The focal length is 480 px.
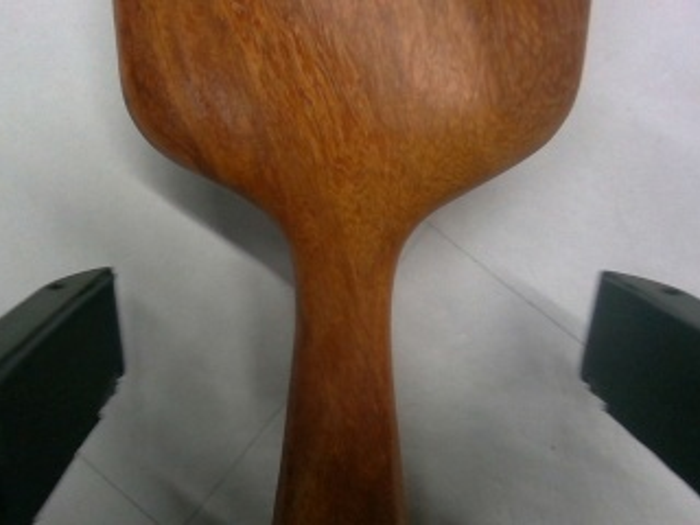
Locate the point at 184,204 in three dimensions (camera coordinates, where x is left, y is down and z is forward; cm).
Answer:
(3.9, -1.4, 11.0)

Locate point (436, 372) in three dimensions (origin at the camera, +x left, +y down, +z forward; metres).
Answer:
(-0.019, 0.025, 0.111)

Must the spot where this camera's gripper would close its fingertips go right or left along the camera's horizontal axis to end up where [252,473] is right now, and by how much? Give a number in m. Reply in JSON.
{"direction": "left", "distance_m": 0.020}

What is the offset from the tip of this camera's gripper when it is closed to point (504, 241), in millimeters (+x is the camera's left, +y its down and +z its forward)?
(-37, -11, 1)

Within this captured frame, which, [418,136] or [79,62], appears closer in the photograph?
[418,136]

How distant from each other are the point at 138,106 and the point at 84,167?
0.173ft

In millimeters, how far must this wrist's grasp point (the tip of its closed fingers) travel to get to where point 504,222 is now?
41

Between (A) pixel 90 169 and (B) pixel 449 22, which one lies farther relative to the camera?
(A) pixel 90 169

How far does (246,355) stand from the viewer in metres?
0.11

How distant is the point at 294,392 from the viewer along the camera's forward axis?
0.07m

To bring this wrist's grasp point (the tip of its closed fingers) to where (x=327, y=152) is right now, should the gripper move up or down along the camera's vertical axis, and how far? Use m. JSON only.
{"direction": "up", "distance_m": 0.022}

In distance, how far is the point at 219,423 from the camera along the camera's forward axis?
107mm

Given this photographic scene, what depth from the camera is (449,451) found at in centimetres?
11.0

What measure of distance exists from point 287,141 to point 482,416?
78 millimetres

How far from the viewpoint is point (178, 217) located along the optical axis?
0.11m

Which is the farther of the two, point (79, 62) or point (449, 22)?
point (79, 62)

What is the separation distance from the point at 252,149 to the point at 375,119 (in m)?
0.02

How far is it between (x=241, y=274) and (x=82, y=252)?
0.04m

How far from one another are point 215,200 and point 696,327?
0.304ft

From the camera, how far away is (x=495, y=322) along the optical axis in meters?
0.11

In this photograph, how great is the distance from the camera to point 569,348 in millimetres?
113

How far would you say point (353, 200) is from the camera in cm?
6.9

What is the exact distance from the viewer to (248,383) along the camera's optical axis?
108mm

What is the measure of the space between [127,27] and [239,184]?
28 mm

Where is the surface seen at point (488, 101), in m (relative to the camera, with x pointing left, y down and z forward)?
(-0.019, -0.023, 0.069)
